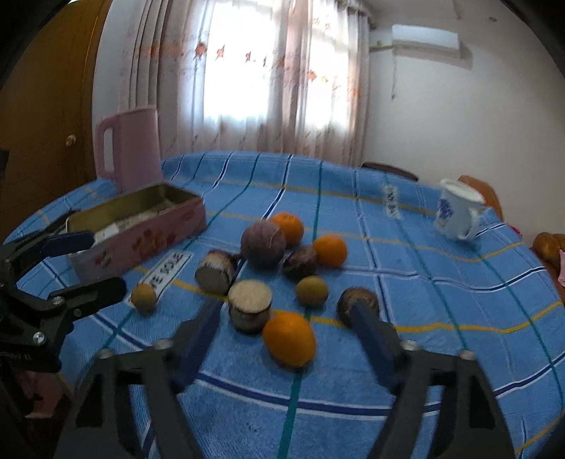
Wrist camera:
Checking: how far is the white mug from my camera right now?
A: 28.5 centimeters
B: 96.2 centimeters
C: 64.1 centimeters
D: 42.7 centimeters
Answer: A: 28.5 centimeters
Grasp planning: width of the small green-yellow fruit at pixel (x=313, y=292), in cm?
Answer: 2.8 centimeters
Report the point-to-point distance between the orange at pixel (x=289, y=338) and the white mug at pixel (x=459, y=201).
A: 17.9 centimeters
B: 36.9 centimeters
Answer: B: 36.9 centimeters
